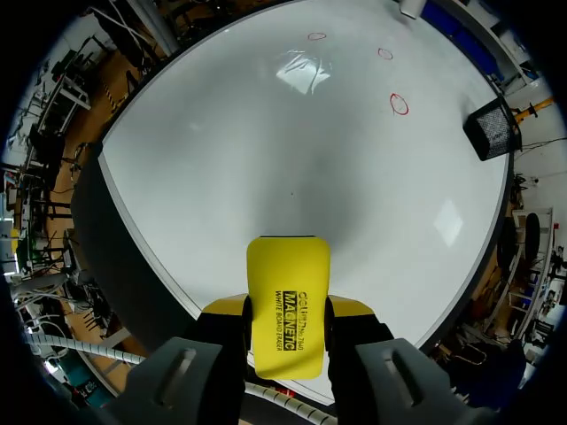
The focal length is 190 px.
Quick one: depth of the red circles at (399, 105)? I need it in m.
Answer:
Approximately 0.178 m.
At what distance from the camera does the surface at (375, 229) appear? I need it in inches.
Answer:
Approximately 6.9 in.
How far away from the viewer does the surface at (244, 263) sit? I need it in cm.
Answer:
Approximately 17.5 cm.
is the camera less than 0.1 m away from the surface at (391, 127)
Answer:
No.
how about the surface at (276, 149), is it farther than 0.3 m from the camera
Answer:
No.
